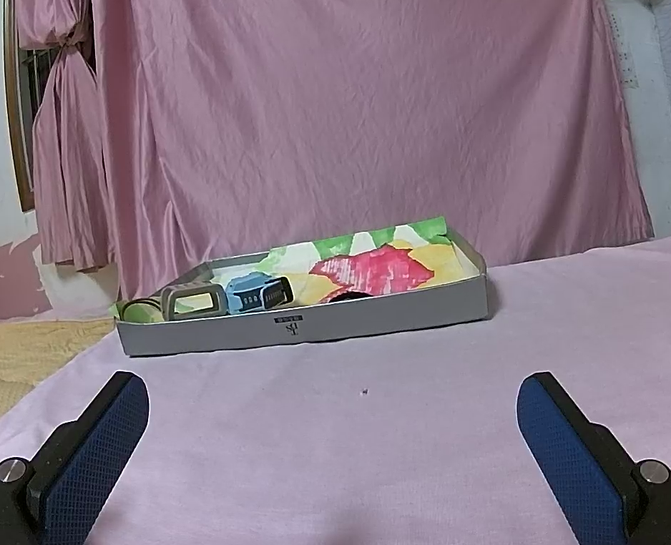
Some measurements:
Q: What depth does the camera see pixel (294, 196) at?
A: 1194 mm
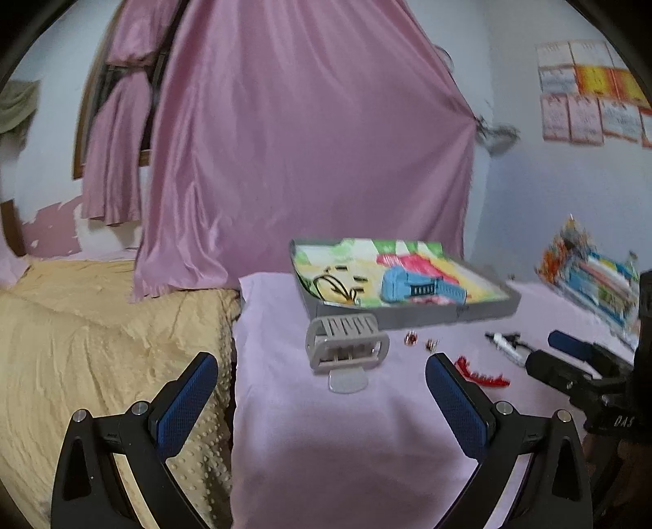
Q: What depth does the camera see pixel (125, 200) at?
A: 945 mm
